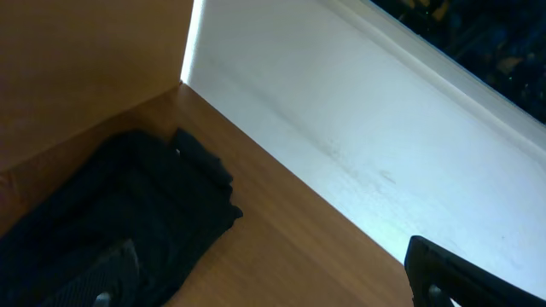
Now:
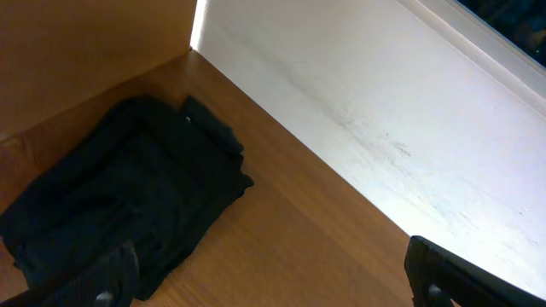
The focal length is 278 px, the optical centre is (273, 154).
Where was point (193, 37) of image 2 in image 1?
[183, 72]
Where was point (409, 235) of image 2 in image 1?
[400, 262]
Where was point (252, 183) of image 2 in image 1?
[241, 214]
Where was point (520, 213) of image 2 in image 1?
[503, 237]
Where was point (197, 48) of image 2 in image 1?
[187, 81]
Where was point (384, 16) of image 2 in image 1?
[362, 55]
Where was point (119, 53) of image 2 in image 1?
[111, 89]
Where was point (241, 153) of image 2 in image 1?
[230, 183]
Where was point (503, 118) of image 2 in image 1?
[478, 148]
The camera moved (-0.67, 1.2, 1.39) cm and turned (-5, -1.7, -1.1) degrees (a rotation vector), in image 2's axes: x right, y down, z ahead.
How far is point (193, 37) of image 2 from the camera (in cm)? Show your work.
Same point in image 1: (183, 72)
Lens distortion: small
Without the rotation = (183, 72) rotated by (5, 1.7, 1.1) degrees = (191, 44)
Shift in y = 44 - 37 = 7 px, too small to triangulate
Depth ≈ 67.4 cm
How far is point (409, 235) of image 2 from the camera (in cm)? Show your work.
Same point in image 1: (400, 262)
Lens distortion: small
Without the rotation = (400, 262) rotated by (5, 1.7, 1.1) degrees = (404, 239)
Shift in x = 404 - 409 = -5 px, too small to triangulate
Depth ≈ 66.3 cm
